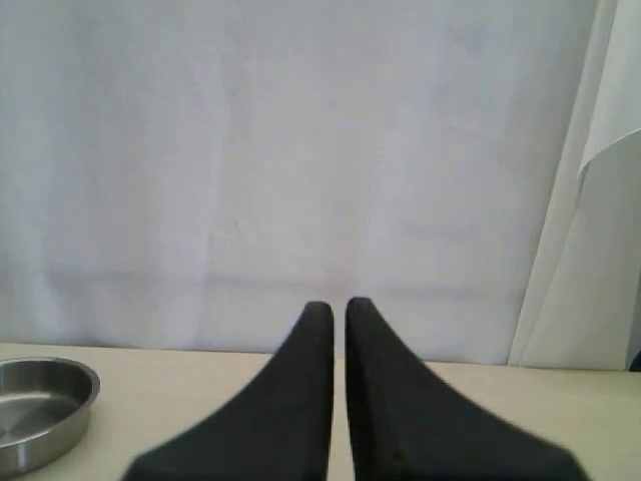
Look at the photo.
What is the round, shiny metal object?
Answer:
It looks like a metal bowl or pan.
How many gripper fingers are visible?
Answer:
Two dark gripper fingers are visible.
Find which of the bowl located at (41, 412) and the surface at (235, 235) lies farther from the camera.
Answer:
the surface at (235, 235)
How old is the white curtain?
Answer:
The photo can't show how old the white curtain is.
